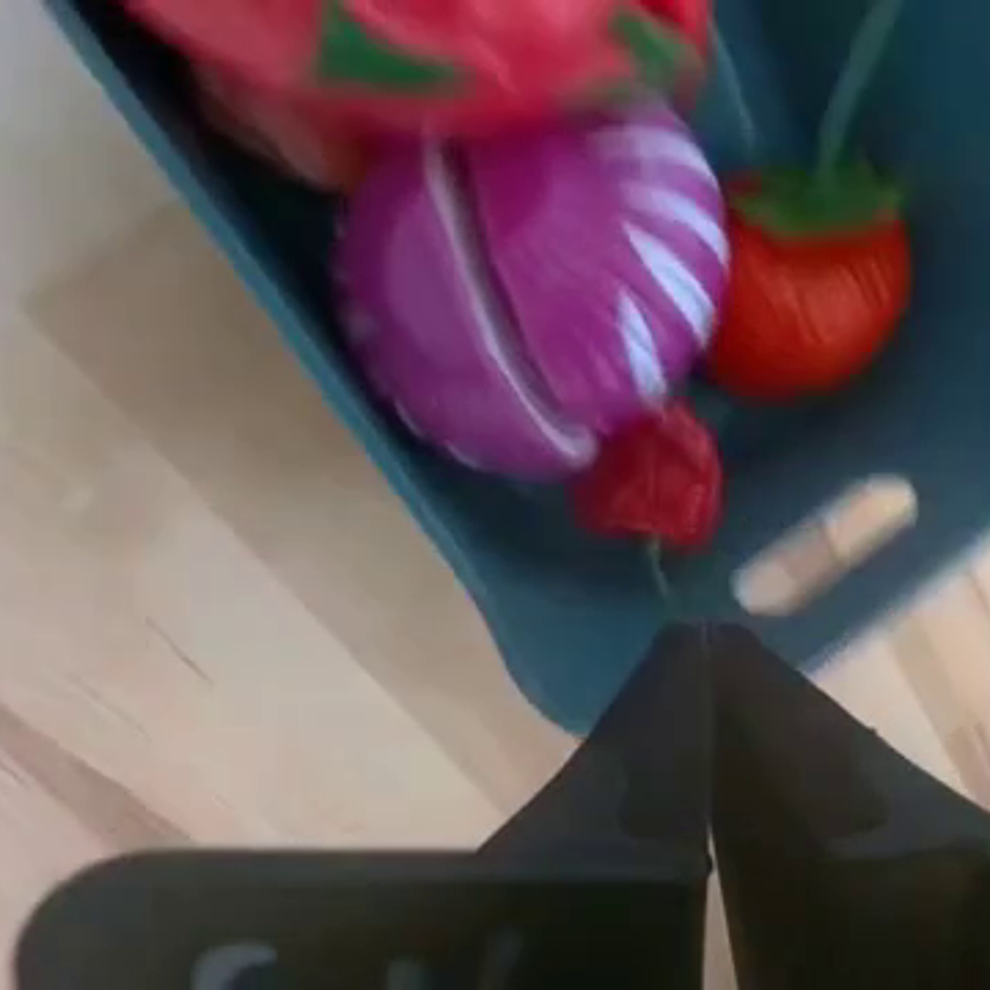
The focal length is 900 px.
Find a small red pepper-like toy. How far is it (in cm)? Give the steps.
Position in the image: (644, 493)
Endpoints: (612, 536), (711, 436)
Apparent span = √((711 − 612)² + (536 − 436)²) = 141 px
Physical span ≈ 2.1 cm
Distance from the camera = focal length × physical span / apparent span = 900 × 2.1 / 141 = 13.4 cm
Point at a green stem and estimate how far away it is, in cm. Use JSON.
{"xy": [845, 83], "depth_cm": 13.5}
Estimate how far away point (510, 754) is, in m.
0.179
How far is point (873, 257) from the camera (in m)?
0.137
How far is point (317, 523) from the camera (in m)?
0.152
